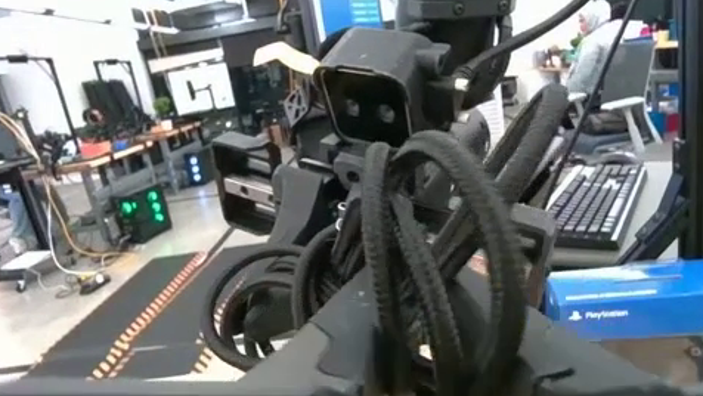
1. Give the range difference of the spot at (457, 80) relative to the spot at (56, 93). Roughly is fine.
Around -4.6 m
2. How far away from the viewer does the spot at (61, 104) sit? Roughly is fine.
Around 4.8 m
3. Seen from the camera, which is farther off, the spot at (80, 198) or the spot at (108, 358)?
The spot at (80, 198)
